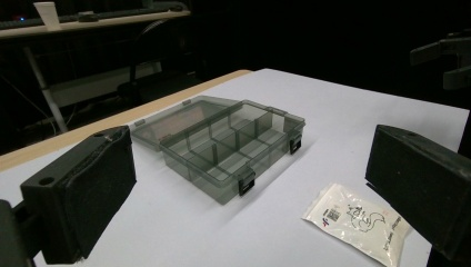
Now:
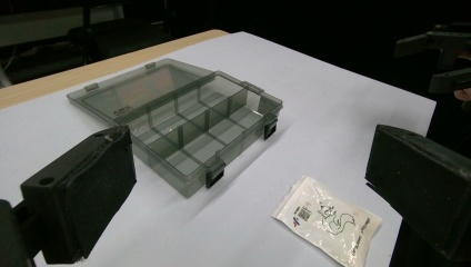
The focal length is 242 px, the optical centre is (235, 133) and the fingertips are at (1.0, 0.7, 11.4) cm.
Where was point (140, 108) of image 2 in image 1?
[179, 133]
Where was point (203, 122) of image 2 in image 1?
[234, 143]
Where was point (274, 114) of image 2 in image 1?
[298, 130]
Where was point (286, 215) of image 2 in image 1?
[315, 216]
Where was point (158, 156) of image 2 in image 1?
[198, 169]
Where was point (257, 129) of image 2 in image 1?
[283, 145]
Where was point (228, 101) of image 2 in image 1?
[255, 124]
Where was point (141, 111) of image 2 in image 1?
[181, 136]
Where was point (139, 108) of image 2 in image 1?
[178, 133]
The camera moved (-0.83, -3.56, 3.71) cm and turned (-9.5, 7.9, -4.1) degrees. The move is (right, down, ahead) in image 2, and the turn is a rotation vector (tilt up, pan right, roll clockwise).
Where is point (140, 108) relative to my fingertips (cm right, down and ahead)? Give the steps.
Match in image 1: (179, 133)
Lens distortion: small
Corrected for the turn = (179, 133) rotated by (9.5, -7.9, 4.1) degrees = (143, 86)
Disparity in y = 86 − 108 = -22 px
Pixels from centre = 86 − 133 = -47 px
Depth = (focal length × move down − pixels from centre × move ahead) ÷ disparity = (242 × (-3.56) − (-47) × 3.71) ÷ (-22) = (-861.52 − (-174.37)) ÷ (-22) = -687.15 ÷ (-22) = 31.2 cm
Right of the camera = (x − centre x) × depth ÷ focal length = (140 − 235) × 31.2 ÷ 242 = -12.2 cm
Down from the camera = (y − centre y) × depth ÷ focal length = (108 − 133) × 31.2 ÷ 242 = -3.2 cm
Offset = (right, down, depth) − fingertips = (-12.2, -3.2, 31.2) − (1.0, 0.7, 11.4) = (-13.2, -3.9, 19.8) cm
Would closing now pinch that exact spot? no
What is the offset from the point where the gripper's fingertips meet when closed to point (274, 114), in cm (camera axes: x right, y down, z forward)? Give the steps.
Match in image 1: (298, 130)
Lens distortion: small
Corrected for the turn = (298, 130) rotated by (9.5, -7.9, 4.1) degrees = (265, 93)
Disparity in y = 93 − 114 = -21 px
Pixels from centre = 93 − 133 = -40 px
Depth = (focal length × move down − pixels from centre × move ahead) ÷ disparity = (242 × (-3.56) − (-40) × 3.71) ÷ (-21) = (-861.52 − (-148.4)) ÷ (-21) = -713.12 ÷ (-21) = 34.0 cm
Right of the camera = (x − centre x) × depth ÷ focal length = (274 − 235) × 34.0 ÷ 242 = 5.5 cm
Down from the camera = (y − centre y) × depth ÷ focal length = (114 − 133) × 34.0 ÷ 242 = -2.7 cm
Offset = (right, down, depth) − fingertips = (5.5, -2.7, 34.0) − (1.0, 0.7, 11.4) = (4.5, -3.4, 22.6) cm
Would closing now pinch that exact spot? no
